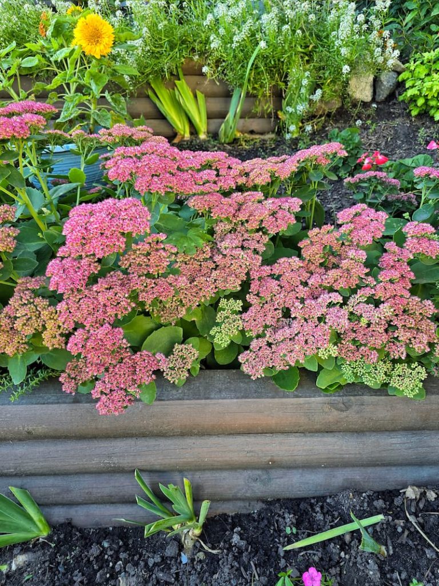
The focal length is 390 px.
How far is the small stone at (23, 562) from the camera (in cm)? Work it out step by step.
Edge pixels: (9, 566), (34, 554)
True size ~ 7.9 cm
Apparent size = sqrt((34 - 9)**2 + (566 - 554)**2) = 28 px
Distance = focal length * true size / apparent size = 390 * 7.9 / 28 = 110.0 cm
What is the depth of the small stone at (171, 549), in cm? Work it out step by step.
Edge pixels: (171, 539), (171, 557)
True size ~ 5.1 cm
Apparent size = 557 - 539 = 18 px
Distance = focal length * true size / apparent size = 390 * 5.1 / 18 = 110.5 cm
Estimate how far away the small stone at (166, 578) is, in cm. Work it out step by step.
Edge pixels: (156, 575), (174, 580)
True size ~ 5.0 cm
Apparent size = sqrt((174 - 156)**2 + (580 - 575)**2) = 19 px
Distance = focal length * true size / apparent size = 390 * 5.0 / 19 = 102.6 cm
